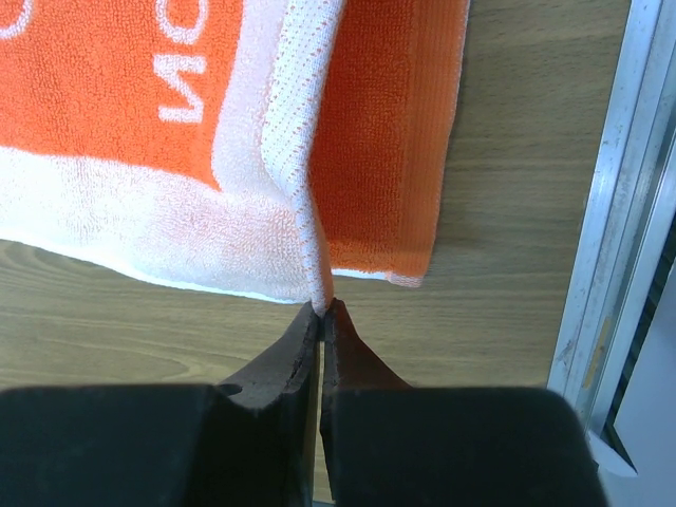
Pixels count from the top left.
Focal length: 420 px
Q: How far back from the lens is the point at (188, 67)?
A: Approximately 153mm
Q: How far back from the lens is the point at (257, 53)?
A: Approximately 138mm
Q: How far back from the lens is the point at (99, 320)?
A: Approximately 247mm
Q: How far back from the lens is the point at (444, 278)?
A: Approximately 183mm
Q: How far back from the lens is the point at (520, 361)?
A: Approximately 196mm
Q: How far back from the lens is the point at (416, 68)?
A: Approximately 141mm
